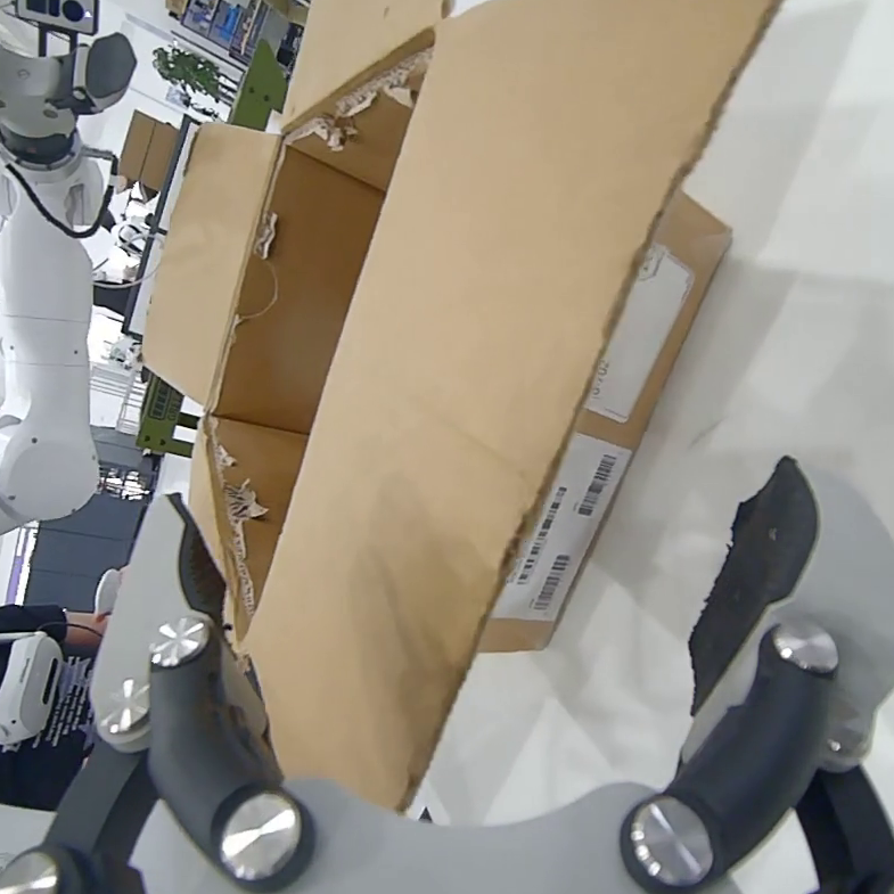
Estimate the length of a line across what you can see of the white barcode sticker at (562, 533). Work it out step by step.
Actual size ~ 10.4 cm
Edges: (522, 621), (605, 441)
Apparent size = sqrt((605 - 522)**2 + (621 - 441)**2) = 198 px
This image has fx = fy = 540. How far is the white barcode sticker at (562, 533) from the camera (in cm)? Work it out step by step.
Distance from the camera = focal length * actual size / apparent size = 540 * 10.4 / 198 = 28.4 cm
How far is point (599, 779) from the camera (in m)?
0.26
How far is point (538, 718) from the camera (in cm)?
30.1
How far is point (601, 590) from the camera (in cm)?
28.1
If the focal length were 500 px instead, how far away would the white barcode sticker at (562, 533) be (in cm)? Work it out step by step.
Distance from the camera = focal length * actual size / apparent size = 500 * 10.4 / 198 = 26.3 cm
